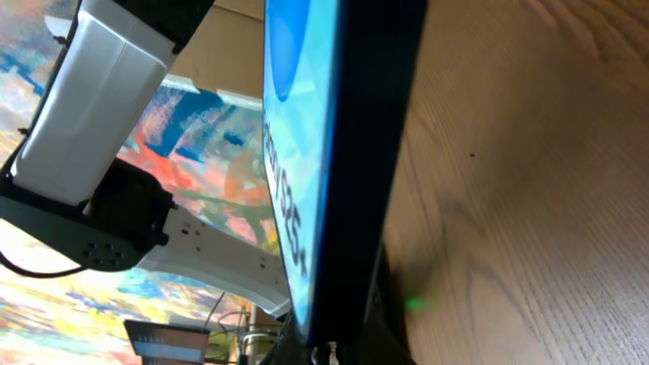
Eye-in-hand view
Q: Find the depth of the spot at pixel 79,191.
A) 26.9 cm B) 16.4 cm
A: A) 26.9 cm
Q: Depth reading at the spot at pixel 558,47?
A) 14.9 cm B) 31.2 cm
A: B) 31.2 cm
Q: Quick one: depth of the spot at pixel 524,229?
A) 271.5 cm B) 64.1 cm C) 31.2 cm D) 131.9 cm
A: C) 31.2 cm
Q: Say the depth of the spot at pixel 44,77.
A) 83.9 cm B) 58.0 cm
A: A) 83.9 cm
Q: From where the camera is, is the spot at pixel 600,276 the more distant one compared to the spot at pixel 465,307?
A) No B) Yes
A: A) No
